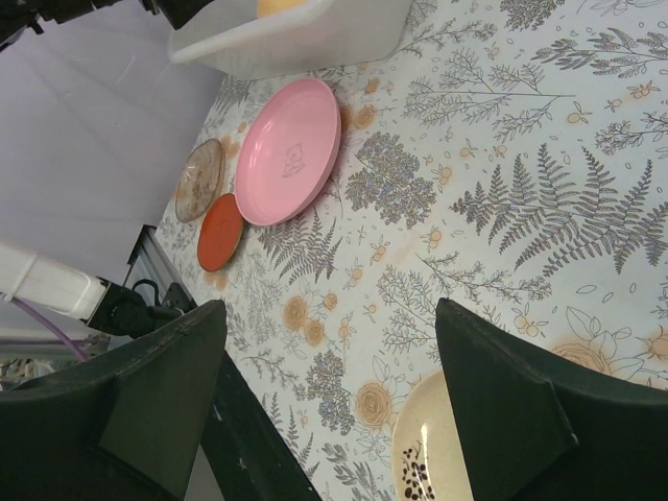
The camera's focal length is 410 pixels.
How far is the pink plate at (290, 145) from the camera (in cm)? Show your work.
True span ≈ 19.5 cm
Edges: (258, 224), (319, 81)
Span in pixels = √((319 - 258)² + (224 - 81)²) = 155 px
Distance = focal length × true span / span in pixels = 410 × 19.5 / 155 = 51.6 cm
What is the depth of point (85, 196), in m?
0.76
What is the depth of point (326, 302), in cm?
44.4
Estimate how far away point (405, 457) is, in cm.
32.8
